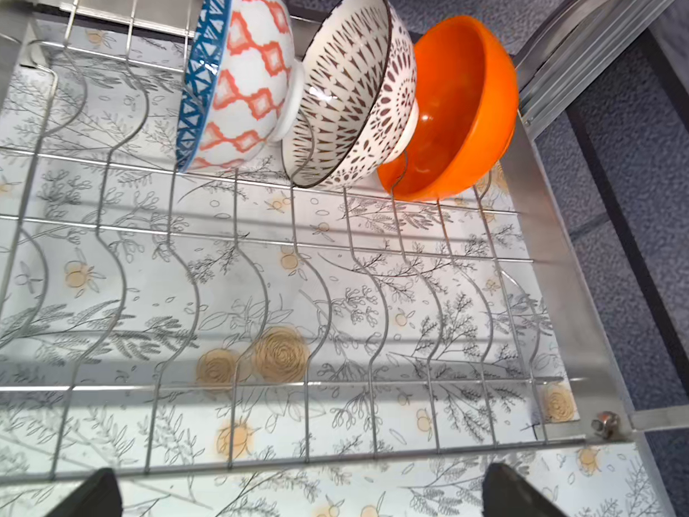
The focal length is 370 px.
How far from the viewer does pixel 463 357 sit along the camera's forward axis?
299 millimetres

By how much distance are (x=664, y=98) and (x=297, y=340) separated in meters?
0.41

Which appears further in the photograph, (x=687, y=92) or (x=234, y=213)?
(x=687, y=92)

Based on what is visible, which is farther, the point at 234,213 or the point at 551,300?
the point at 551,300

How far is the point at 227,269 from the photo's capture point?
0.26 metres

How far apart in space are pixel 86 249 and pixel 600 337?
33.8cm

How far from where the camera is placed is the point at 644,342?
403 millimetres

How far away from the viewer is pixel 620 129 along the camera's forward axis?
43.8 centimetres

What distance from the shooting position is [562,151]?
49.9cm

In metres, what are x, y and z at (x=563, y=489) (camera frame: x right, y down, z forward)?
(0.154, 0.155, 0.283)

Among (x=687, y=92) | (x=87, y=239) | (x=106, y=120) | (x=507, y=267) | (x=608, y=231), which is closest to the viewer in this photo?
(x=87, y=239)

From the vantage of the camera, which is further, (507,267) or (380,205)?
(507,267)

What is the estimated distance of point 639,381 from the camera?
404mm

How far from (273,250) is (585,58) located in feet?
1.34

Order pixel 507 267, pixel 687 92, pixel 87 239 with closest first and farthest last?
pixel 87 239 → pixel 507 267 → pixel 687 92

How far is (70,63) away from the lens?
278 millimetres

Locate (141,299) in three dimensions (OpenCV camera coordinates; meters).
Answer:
(-0.132, 0.025, 0.226)

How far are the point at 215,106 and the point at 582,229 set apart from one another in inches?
17.49

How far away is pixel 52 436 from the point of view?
0.589ft

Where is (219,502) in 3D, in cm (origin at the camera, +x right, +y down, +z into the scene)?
(-7.1, 12.8, 19.7)

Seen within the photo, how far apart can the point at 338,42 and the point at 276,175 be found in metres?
0.10

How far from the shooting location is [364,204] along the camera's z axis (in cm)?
32.7

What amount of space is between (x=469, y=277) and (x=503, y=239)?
6.2 centimetres
